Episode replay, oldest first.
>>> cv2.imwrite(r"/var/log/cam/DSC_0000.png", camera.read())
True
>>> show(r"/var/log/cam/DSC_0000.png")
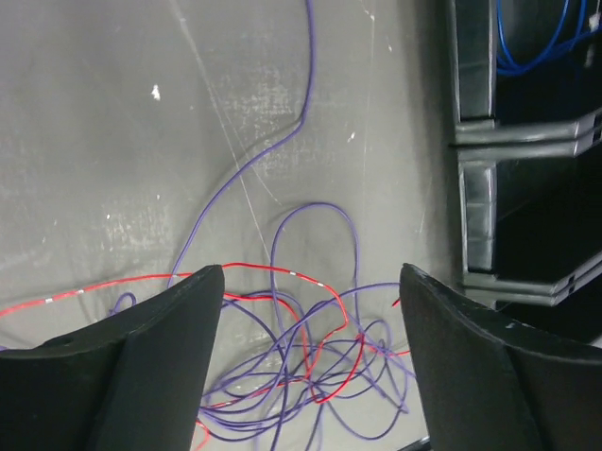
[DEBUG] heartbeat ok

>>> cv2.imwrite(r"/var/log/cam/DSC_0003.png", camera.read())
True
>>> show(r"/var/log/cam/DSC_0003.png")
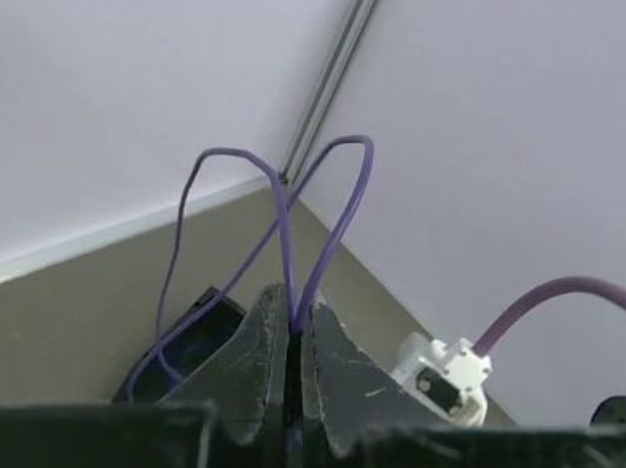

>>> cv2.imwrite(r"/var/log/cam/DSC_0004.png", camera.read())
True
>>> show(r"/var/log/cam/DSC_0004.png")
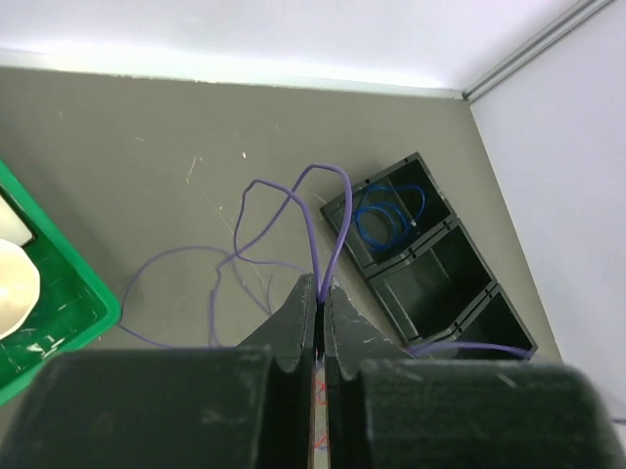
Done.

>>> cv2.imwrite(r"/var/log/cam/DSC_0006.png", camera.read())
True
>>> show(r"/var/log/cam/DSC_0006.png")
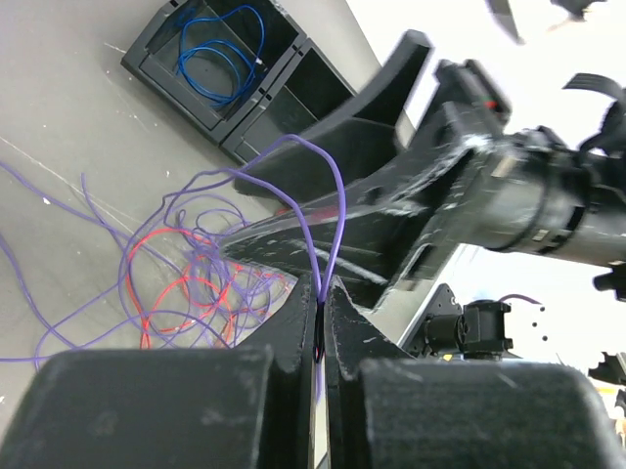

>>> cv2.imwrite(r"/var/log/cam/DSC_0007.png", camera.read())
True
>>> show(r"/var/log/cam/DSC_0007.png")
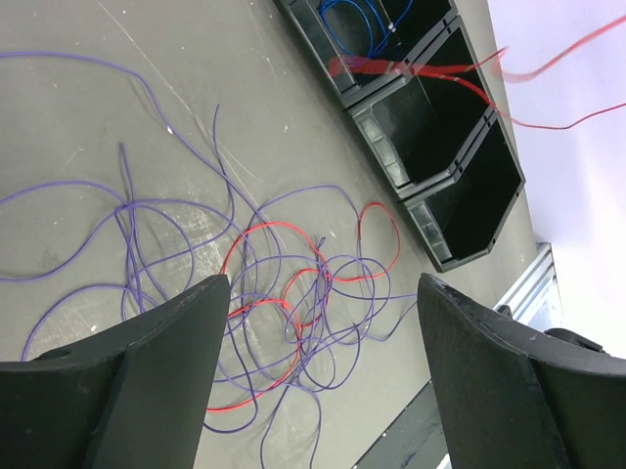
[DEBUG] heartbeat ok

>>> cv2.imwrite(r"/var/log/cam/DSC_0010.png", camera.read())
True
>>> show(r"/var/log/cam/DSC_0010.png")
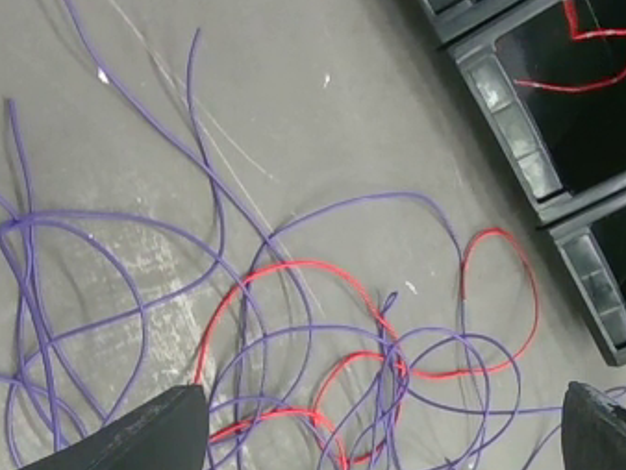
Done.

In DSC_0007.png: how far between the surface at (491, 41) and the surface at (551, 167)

25.0 centimetres

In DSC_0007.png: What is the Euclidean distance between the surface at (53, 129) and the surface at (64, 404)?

26.3 centimetres

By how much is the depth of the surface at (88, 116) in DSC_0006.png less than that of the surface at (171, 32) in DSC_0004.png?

12.9 centimetres

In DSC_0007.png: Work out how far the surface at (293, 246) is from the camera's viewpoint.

38.0 centimetres

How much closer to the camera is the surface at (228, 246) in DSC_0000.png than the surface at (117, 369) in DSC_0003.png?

47.3 centimetres

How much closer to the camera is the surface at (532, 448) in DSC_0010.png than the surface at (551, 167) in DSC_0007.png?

23.9 centimetres

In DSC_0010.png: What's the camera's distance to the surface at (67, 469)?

9.9 centimetres

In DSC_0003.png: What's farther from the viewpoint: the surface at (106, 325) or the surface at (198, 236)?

the surface at (198, 236)

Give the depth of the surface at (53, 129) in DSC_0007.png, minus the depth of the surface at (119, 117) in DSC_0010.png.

-6.1 centimetres

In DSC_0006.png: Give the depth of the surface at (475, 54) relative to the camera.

63.9 centimetres

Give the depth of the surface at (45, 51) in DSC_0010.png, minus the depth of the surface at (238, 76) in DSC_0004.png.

-27.9 centimetres

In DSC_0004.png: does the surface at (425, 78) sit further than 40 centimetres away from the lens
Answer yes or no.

yes

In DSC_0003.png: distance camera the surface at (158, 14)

64.5 centimetres

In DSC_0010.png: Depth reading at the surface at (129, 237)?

31.5 centimetres

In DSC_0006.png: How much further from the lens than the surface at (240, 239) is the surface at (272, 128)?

33.4 centimetres

